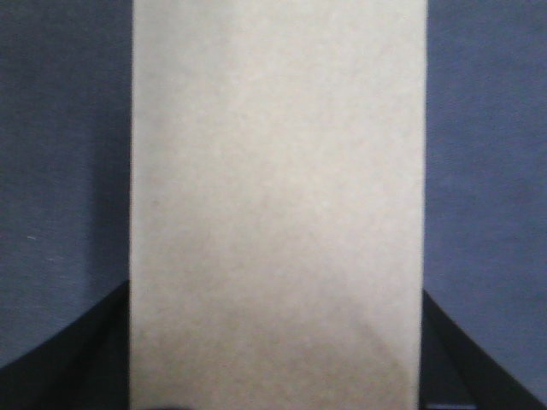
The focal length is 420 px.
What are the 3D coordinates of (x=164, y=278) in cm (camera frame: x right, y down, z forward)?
(-1.9, 1.8, 8.3)

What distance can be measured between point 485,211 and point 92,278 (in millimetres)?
234

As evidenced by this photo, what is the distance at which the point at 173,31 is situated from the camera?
8.5cm

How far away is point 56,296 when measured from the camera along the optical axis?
228 mm

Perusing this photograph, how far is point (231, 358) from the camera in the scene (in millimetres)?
81

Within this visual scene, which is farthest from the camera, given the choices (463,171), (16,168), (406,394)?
(463,171)

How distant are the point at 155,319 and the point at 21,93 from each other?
0.635ft

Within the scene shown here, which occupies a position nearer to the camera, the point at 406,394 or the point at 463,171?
the point at 406,394

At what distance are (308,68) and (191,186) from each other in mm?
33

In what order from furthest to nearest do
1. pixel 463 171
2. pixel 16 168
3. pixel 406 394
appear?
pixel 463 171
pixel 16 168
pixel 406 394

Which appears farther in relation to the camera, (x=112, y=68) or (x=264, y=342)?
(x=112, y=68)

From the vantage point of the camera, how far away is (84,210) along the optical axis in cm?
23.0

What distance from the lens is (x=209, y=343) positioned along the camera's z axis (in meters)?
0.08

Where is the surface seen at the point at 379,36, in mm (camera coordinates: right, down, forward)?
(23, -30, 84)

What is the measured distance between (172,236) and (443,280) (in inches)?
8.75

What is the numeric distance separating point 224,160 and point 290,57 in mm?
24

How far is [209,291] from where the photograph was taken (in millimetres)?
82

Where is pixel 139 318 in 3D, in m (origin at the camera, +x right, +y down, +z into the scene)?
(-0.024, 0.025, 0.083)

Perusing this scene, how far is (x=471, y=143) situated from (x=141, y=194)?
237 millimetres

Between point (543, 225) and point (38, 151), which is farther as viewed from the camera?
point (543, 225)

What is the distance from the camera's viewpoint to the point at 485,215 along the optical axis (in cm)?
26.3

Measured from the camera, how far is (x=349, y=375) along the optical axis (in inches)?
3.18

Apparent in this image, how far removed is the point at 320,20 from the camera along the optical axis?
3.33 inches
